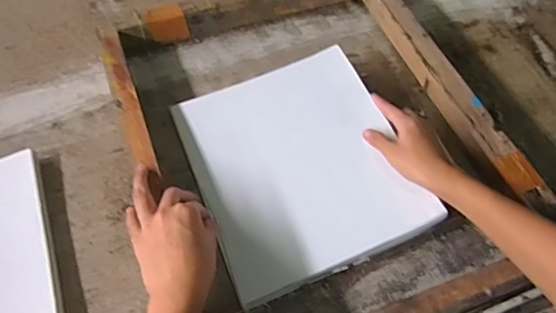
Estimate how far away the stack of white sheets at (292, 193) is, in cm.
57.0
